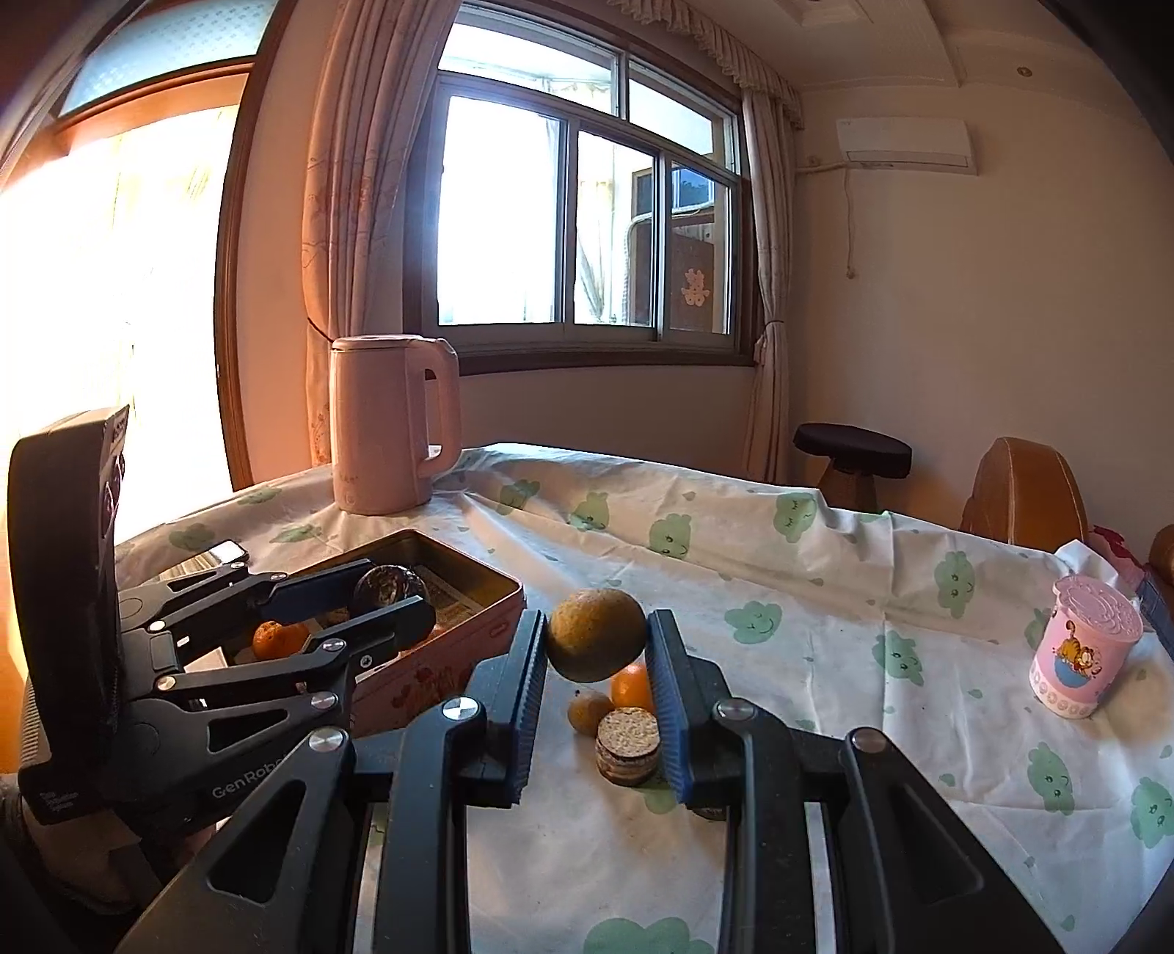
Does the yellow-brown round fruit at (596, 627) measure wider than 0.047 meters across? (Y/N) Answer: N
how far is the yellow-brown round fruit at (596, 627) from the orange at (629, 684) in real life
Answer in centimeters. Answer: 14.9 centimeters
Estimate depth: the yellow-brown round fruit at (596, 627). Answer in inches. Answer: 4.2 inches
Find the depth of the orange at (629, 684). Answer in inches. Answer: 9.3 inches
